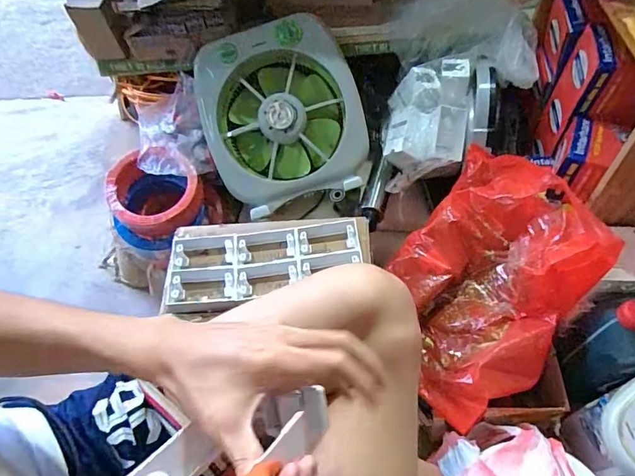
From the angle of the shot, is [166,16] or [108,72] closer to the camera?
[166,16]

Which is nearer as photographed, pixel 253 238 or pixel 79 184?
pixel 253 238

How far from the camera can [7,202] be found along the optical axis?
1519mm

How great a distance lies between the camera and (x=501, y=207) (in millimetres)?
804

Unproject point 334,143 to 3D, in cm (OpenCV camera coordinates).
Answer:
(4.4, -22.8, 105.8)

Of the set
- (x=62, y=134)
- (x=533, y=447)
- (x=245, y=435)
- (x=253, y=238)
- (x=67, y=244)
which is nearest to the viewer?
(x=245, y=435)

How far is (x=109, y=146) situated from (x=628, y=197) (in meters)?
1.576

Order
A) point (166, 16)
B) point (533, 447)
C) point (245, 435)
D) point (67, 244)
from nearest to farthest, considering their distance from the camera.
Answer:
point (245, 435) < point (533, 447) < point (166, 16) < point (67, 244)

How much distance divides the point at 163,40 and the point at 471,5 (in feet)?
2.332

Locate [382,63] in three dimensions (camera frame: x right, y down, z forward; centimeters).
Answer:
(16.6, -43.9, 109.9)

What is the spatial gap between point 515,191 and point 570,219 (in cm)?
11.9

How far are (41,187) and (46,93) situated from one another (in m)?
0.649

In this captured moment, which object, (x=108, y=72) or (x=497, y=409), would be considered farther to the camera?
(x=108, y=72)

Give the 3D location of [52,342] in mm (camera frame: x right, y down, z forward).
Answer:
(-195, 77, 334)

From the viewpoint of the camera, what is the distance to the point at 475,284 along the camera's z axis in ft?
2.892

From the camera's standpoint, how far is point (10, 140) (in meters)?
1.833

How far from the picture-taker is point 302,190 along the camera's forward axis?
3.354 ft

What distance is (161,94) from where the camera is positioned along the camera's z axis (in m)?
1.291

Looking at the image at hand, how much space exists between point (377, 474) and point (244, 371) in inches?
7.57

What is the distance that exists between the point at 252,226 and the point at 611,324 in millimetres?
693

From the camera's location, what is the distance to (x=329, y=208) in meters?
1.074

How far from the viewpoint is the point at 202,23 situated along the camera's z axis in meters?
1.052

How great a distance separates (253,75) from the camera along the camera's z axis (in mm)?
1066
